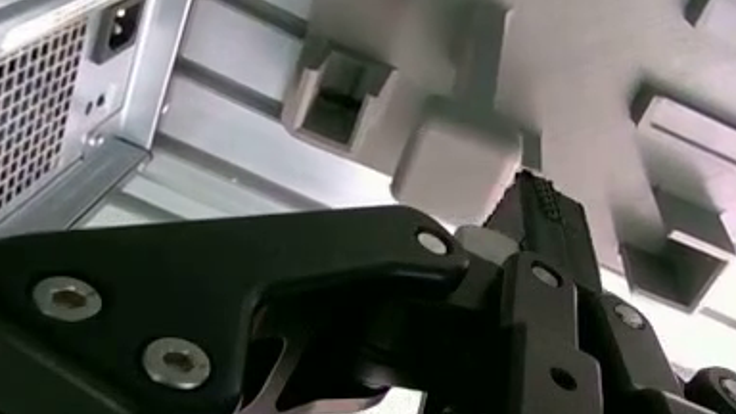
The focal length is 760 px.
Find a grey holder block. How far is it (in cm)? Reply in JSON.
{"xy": [338, 94], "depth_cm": 32.1}
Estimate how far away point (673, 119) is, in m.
0.321
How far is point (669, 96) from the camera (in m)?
0.322
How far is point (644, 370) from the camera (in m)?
0.116
